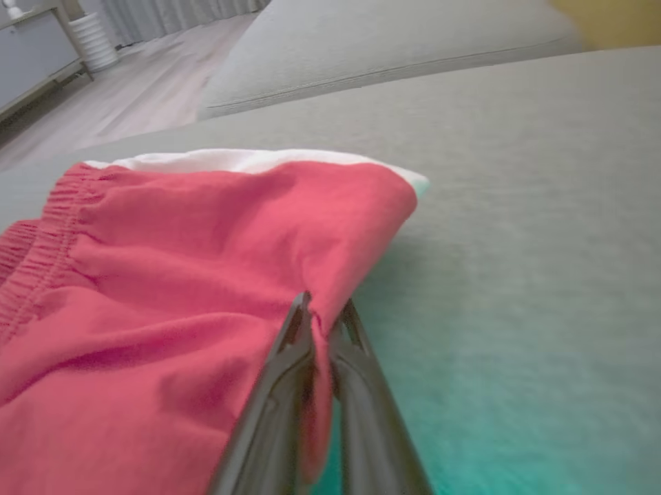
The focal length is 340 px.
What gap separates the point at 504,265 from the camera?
5.10 inches

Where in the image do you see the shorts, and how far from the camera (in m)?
(152, 275), 0.109 m

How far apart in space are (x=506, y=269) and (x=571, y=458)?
6.4 centimetres

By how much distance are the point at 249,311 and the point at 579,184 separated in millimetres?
152

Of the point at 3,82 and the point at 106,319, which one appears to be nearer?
the point at 106,319

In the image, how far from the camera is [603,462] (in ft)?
0.273

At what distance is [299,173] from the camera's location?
117 millimetres

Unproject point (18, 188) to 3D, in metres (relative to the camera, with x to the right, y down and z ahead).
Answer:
(-0.279, -0.053, 0.289)

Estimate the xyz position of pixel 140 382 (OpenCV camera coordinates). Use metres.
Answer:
(-0.048, 0.034, 0.080)

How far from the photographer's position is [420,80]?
0.287 metres

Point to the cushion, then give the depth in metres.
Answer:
(565,207), 0.146 metres

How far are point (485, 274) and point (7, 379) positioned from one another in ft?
0.521

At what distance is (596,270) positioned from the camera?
0.399 feet

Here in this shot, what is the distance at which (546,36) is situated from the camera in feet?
1.411

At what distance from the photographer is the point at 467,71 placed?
0.937 feet

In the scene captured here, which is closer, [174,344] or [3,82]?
[174,344]

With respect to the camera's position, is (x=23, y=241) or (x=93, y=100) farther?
(x=93, y=100)

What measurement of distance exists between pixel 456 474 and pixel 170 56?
3059mm

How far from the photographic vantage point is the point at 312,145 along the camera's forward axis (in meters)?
0.221
